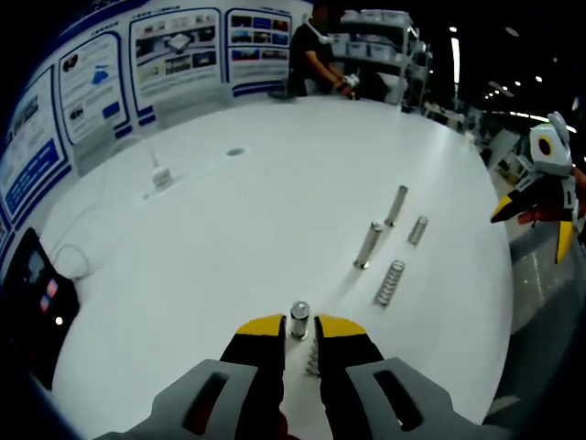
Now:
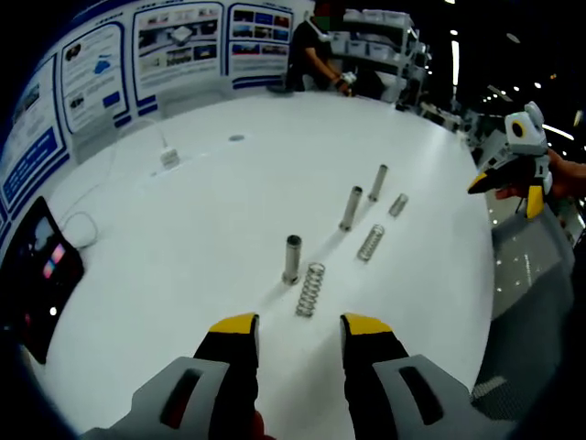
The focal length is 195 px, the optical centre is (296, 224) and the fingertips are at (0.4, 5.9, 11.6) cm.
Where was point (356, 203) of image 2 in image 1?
[375, 241]
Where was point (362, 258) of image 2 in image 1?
[381, 302]
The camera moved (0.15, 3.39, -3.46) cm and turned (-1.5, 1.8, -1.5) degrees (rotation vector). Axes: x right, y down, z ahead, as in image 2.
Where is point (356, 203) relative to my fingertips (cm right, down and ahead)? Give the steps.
Same point in image 1: (375, 241)
Lens distortion: small
With the camera's turn undone = (375, 241) rotated by (1.5, -1.8, 1.5) degrees = (367, 238)
Parallax in y = 238 − 203 = 35 px
Pixels from centre = 238 − 224 = 14 px
Depth = (focal length × move down − pixels from centre × move ahead) ÷ parallax = (195 × 3.39 − 14 × (-3.46)) ÷ 35 = (661.05 − (-48.44)) ÷ 35 = 709.49 ÷ 35 = 20.3 cm
Right of the camera ≈ 6.5 cm
Down from the camera ≈ -2.3 cm
From the fingertips = (right, down, depth) − fingertips = (6.5, -2.3, 20.3) − (0.4, 5.9, 11.6) = (6.1, -8.2, 8.7) cm
Would closing now pinch that exact spot? no
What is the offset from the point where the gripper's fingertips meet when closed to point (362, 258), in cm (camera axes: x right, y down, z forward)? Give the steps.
Same point in image 1: (381, 302)
Lens distortion: too large to triangulate
Depth by eye ≈ 20.2 cm
Right of the camera ≈ 7.2 cm
Down from the camera ≈ 3.6 cm
From the fingertips = (right, down, depth) − fingertips = (7.2, 3.6, 20.2) − (0.4, 5.9, 11.6) = (6.8, -2.3, 8.6) cm
Would closing now pinch that exact spot? no
